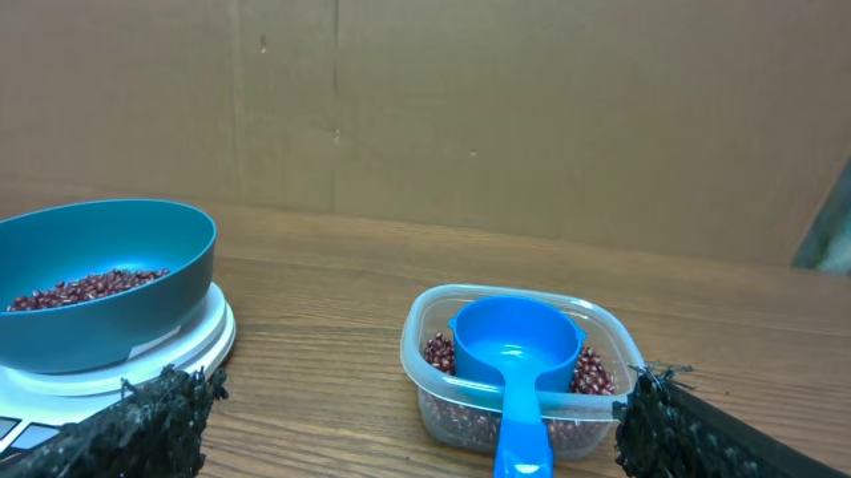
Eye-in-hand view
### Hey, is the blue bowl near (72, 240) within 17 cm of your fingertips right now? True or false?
false

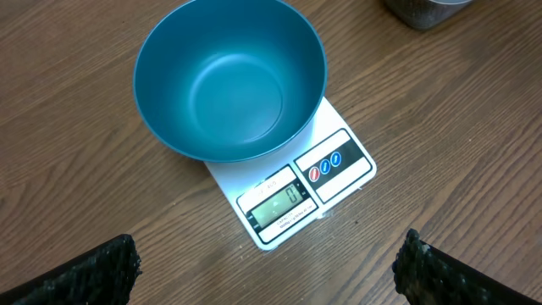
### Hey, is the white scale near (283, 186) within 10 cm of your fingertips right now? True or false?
false

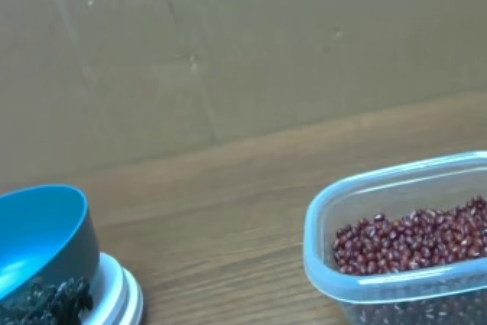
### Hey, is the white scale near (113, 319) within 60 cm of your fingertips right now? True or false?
true

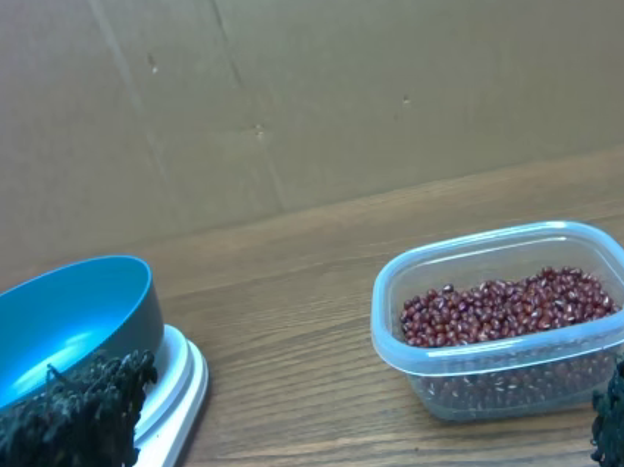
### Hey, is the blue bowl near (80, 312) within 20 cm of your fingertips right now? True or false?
false

